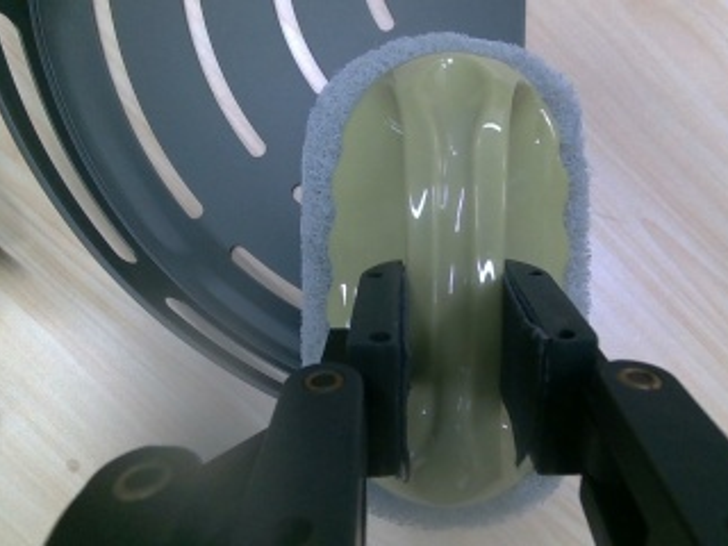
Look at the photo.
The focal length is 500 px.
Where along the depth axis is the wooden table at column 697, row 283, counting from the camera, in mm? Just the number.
222
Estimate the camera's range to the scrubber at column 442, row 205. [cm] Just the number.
9.7
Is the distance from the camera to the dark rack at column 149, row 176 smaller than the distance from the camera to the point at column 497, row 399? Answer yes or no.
no
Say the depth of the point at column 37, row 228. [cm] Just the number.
24.0
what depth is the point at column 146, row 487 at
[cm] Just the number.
5.9
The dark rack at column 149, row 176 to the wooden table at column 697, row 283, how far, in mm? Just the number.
260
